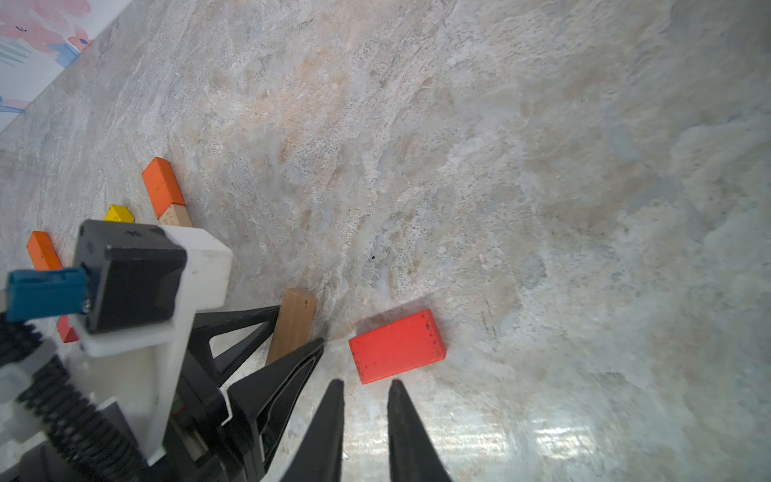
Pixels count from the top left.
<question>How far is it, along the gripper's heading, from the fingertips to the orange block seen at x=159, y=178?</question>
<answer>223 millimetres</answer>
<question>Compared with the jaws, is the red block seen at x=405, y=345 on the left or the right?</question>
<answer>right</answer>
<question>lateral/vertical alignment correction for the orange block seen at x=159, y=178</question>
<answer>left 227 millimetres, then up 14 millimetres</answer>
<question>In gripper-forward terms, how far away is the red block seen at x=405, y=345 from the tips?</question>
<answer>68 millimetres</answer>
